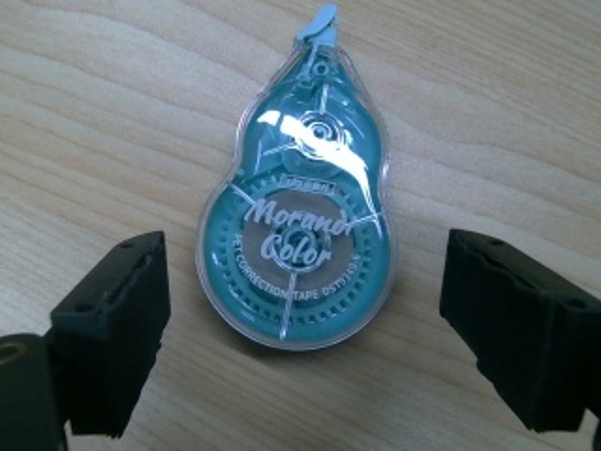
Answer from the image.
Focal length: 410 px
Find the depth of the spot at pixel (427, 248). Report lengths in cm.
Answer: 12.0 cm.
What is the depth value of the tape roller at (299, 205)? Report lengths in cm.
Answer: 10.3 cm.
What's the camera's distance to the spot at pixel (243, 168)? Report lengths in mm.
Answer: 105 mm.
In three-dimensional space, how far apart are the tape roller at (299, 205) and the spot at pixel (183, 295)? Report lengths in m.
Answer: 0.040 m.
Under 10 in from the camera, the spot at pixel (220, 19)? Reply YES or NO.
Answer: YES.
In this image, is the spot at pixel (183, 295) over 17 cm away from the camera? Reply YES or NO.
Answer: NO.
